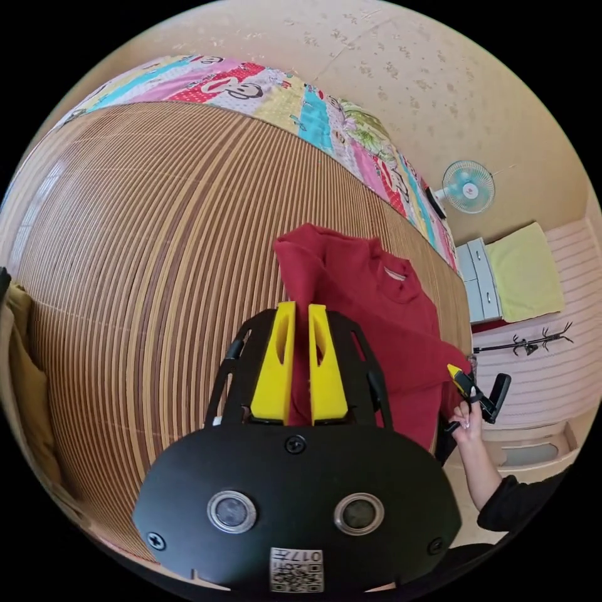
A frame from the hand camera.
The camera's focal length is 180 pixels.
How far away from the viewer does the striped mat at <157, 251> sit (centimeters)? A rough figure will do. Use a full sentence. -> The distance from the camera to the striped mat at <157, 251> is 14 centimeters.
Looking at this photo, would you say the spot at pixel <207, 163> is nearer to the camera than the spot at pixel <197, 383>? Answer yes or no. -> No.
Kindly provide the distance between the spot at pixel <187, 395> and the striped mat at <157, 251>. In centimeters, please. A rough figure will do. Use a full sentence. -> The straight-line distance between the spot at pixel <187, 395> and the striped mat at <157, 251> is 15 centimeters.
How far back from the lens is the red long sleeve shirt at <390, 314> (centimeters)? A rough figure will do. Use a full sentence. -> The z-distance from the camera to the red long sleeve shirt at <390, 314> is 31 centimeters.
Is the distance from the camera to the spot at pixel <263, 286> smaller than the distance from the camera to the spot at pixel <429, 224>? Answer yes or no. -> Yes.
